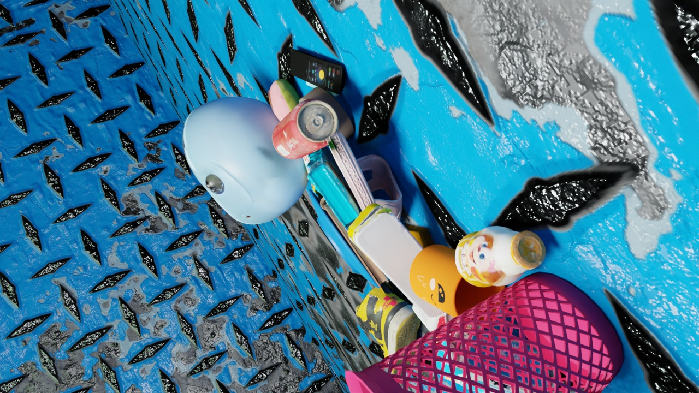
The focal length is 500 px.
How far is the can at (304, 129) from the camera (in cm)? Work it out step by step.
Edge pixels: (279, 154), (330, 106)
Physical size parallel to the image plane ≈ 10.2 cm
Size in pixels = √((330 − 279)² + (154 − 106)²) = 70 px
Distance from the camera = focal length × physical size / size in pixels = 500 × 10.2 / 70 = 72.9 cm
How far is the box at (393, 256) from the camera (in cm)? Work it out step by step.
Edge pixels: (350, 224), (424, 300)
Physical size parallel to the image plane ≈ 14.5 cm
Size in pixels = √((424 − 350)² + (300 − 224)²) = 106 px
Distance from the camera = focal length × physical size / size in pixels = 500 × 14.5 / 106 = 68.4 cm
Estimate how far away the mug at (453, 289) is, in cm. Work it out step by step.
Edge pixels: (415, 256), (479, 303)
Physical size parallel to the image plane ≈ 10.0 cm
Size in pixels = √((479 − 415)² + (303 − 256)²) = 79 px
Distance from the camera = focal length × physical size / size in pixels = 500 × 10.0 / 79 = 63.3 cm
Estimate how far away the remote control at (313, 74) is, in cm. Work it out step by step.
Edge pixels: (289, 63), (345, 81)
Physical size parallel to the image plane ≈ 8.6 cm
Size in pixels = √((345 − 289)² + (81 − 63)²) = 59 px
Distance from the camera = focal length × physical size / size in pixels = 500 × 8.6 / 59 = 72.9 cm
